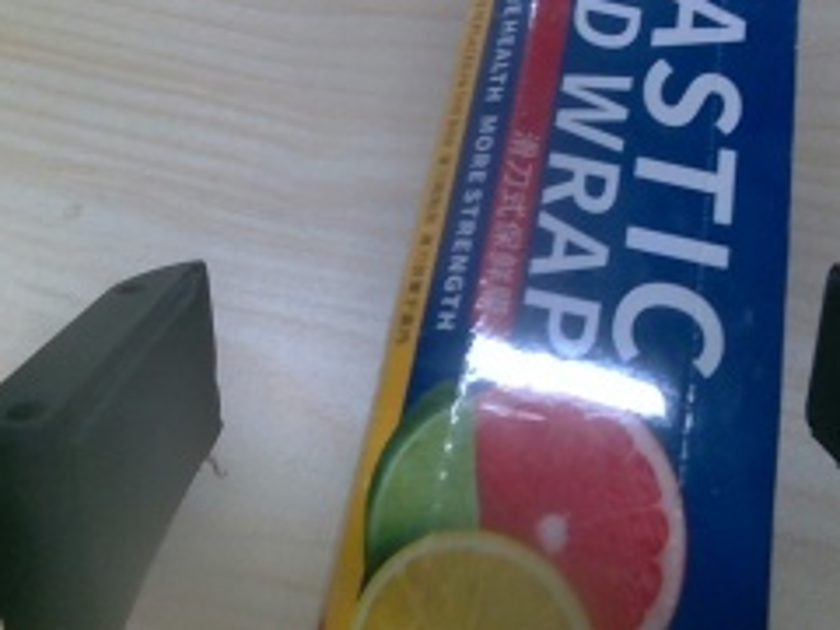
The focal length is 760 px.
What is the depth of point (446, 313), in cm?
9.6
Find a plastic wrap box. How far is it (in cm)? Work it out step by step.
Location: (610, 239)
Edge pixels: (410, 247), (784, 268)
Size in pixels = √((784 − 410)² + (268 − 247)²) = 375 px
True size ≈ 4.8 cm
Depth = focal length × true size ÷ size in pixels = 760 × 4.8 ÷ 375 = 9.7 cm
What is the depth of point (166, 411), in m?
0.08
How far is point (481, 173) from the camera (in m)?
0.10
